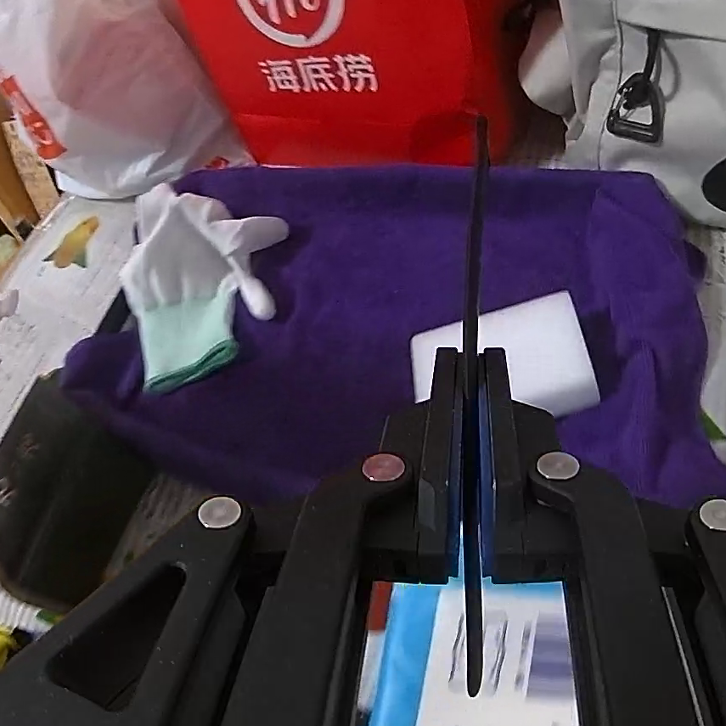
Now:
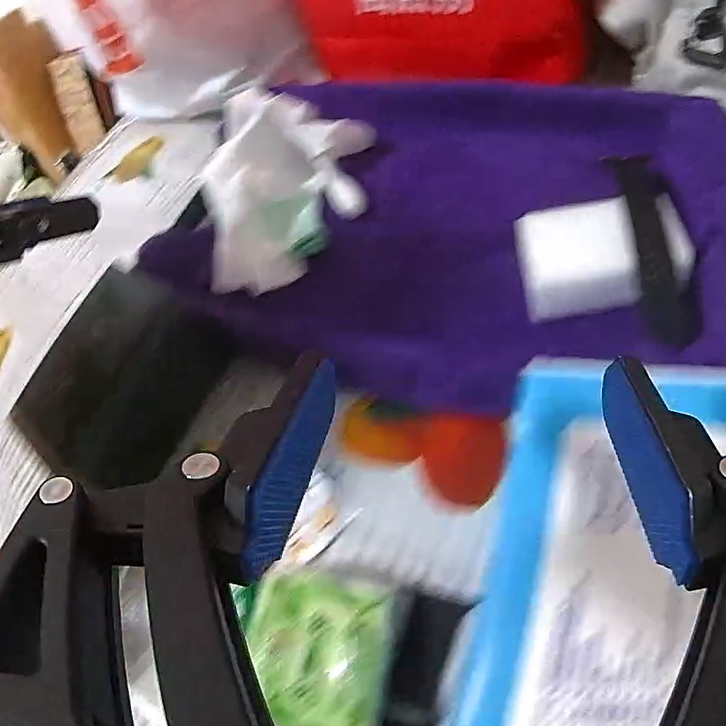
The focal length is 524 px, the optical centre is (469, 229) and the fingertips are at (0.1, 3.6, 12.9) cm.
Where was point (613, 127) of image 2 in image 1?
[536, 212]
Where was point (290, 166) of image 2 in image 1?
[201, 268]
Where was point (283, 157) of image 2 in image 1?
[193, 258]
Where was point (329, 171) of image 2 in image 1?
[239, 273]
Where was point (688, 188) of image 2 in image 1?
[612, 287]
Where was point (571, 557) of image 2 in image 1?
[436, 714]
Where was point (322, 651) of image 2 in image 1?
out of view
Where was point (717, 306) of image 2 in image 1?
[634, 433]
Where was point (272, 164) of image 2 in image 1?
[183, 266]
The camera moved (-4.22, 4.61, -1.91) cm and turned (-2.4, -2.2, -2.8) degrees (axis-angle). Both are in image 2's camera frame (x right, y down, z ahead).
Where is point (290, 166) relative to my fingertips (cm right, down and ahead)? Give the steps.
In image 1: (201, 268)
Lens distortion: too large to triangulate
Estimated depth ≈ 33.8 cm
Right of the camera ≈ -12.1 cm
Down from the camera ≈ -4.3 cm
Offset = (right, down, depth) - fingertips = (-12.1, -4.3, 33.8) - (0.1, 3.6, 12.9) = (-12.2, -7.9, 20.9) cm
Would the fingertips close on that exact spot? no
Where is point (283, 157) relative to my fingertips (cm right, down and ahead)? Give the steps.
In image 1: (193, 258)
Lens distortion: too large to triangulate
Estimated depth ≈ 33.4 cm
Right of the camera ≈ -12.6 cm
Down from the camera ≈ -4.9 cm
Offset = (right, down, depth) - fingertips = (-12.6, -4.9, 33.4) - (0.1, 3.6, 12.9) = (-12.7, -8.5, 20.5) cm
Would the fingertips close on that exact spot? no
